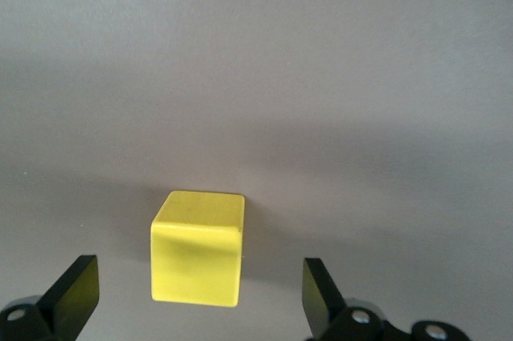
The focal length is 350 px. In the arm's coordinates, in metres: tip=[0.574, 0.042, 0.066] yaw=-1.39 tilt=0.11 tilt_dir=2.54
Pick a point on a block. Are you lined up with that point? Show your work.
Block: pixel (197, 259)
Where the gripper would land: (209, 242)
Gap right in the picture ≈ -0.007 m
Gap up in the picture ≈ -0.010 m
Picture right, in the arm's axes = (cos(yaw), sin(yaw)) = (cos(-1.39), sin(-1.39)) = (0.180, -0.984)
Picture up, in the arm's axes = (-sin(yaw), cos(yaw)) = (0.984, 0.180)
Move = gap right * picture right + gap up * picture up = -0.007 * (0.180, -0.984) + (-0.010) * (0.984, 0.180) = (-0.011, 0.005) m
New position = tip + move = (0.574, 0.042) + (-0.011, 0.005) = (0.563, 0.047) m
Length of the move = sqrt((-0.011)^2 + 0.005^2) = 0.012 m
Lined up (within 0.02 m)? 0.012 < 0.02, so yes
